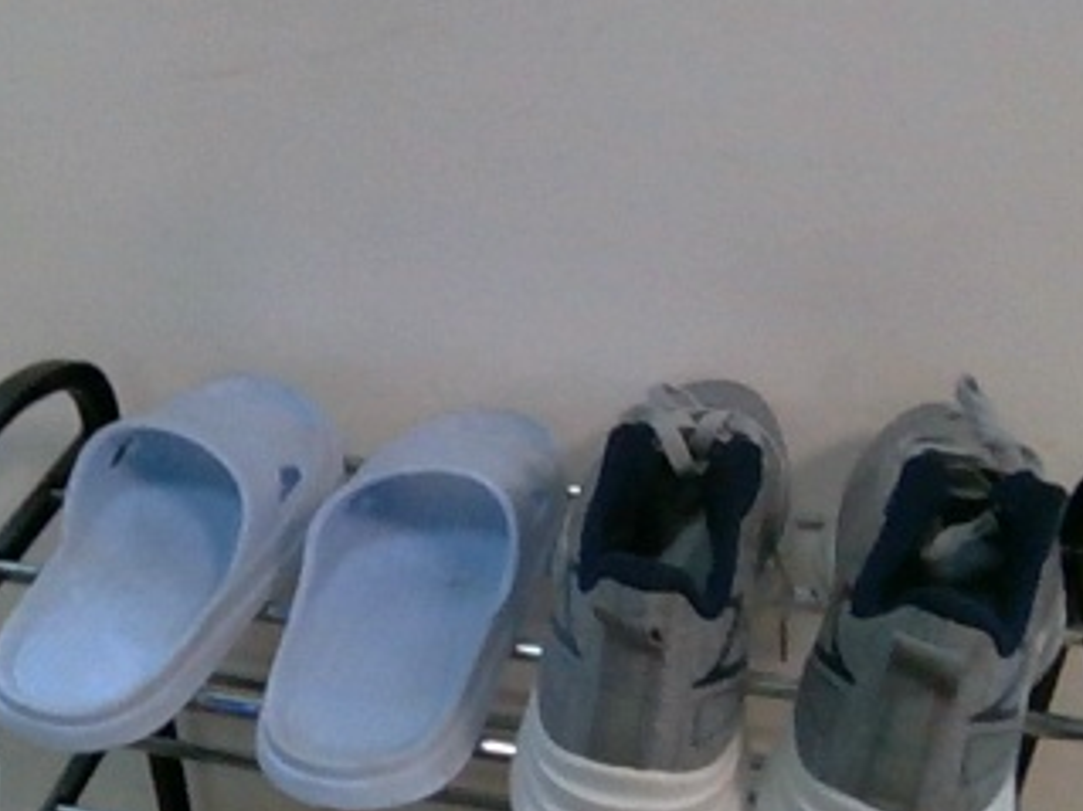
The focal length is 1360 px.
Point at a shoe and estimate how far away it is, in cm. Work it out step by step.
Pixel: (629, 727)
Endpoints: (553, 609), (748, 639)
Size in the image = √((748 - 553)² + (639 - 609)²) = 197 px
Actual size ≈ 6.7 cm
Depth = focal length × actual size / size in the image = 1360 × 6.7 / 197 = 46.3 cm
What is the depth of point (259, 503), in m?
0.544
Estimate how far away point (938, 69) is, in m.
0.526
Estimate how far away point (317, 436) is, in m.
0.602
